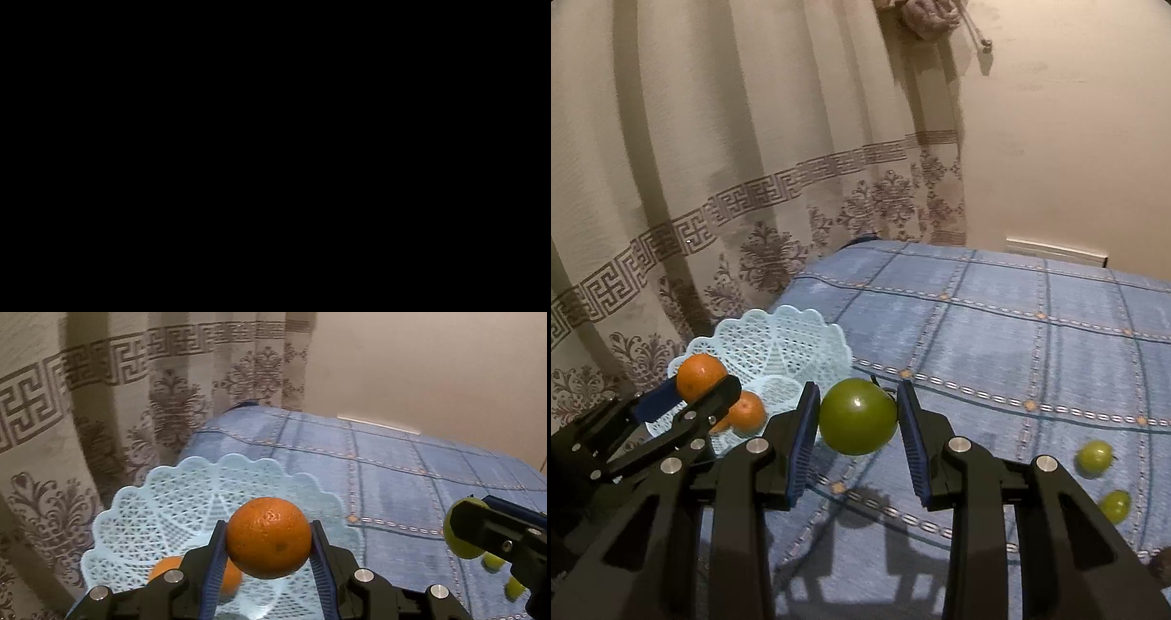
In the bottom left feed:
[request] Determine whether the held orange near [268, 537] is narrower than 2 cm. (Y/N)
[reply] N.
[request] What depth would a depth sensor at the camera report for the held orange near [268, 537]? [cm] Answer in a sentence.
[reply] It's 9.9 cm away.
